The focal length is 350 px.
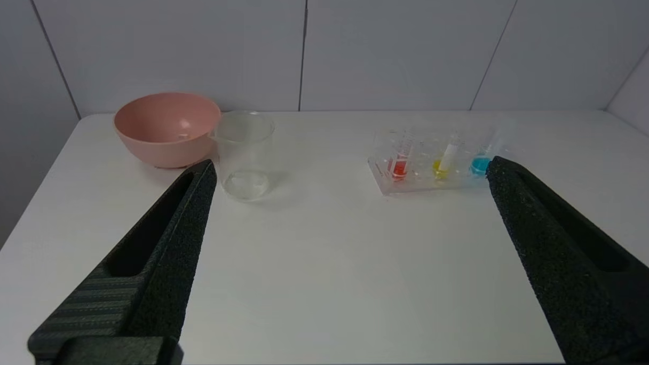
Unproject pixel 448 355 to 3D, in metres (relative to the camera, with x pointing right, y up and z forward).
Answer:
(0.129, -0.180, 0.355)

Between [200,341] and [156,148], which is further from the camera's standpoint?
[156,148]

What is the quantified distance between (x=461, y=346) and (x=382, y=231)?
0.536 ft

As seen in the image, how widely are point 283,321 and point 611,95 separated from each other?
3.100ft

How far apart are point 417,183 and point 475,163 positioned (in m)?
0.122

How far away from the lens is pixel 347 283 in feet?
1.330

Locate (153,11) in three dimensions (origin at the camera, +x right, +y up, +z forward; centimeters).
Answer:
(-26.4, 26.6, 53.0)

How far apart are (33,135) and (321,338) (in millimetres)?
651

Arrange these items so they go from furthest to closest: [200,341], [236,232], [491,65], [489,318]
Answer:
[491,65], [236,232], [489,318], [200,341]

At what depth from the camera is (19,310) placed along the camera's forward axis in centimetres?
34.6

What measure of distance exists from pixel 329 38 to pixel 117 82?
37.9cm

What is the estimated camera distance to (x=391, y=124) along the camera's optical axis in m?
0.659

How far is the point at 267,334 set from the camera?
1.164ft

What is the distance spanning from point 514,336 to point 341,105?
0.493 meters

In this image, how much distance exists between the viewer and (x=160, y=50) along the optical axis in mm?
574

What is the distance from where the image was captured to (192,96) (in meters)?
0.557

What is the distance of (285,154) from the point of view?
1.841 ft

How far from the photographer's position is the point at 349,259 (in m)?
0.430

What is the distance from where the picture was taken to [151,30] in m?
0.548

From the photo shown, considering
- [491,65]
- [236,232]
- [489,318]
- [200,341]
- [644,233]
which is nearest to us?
[200,341]

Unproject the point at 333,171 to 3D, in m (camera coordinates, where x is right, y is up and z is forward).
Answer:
(0.015, 0.018, 0.544)

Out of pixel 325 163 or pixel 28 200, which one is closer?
pixel 325 163
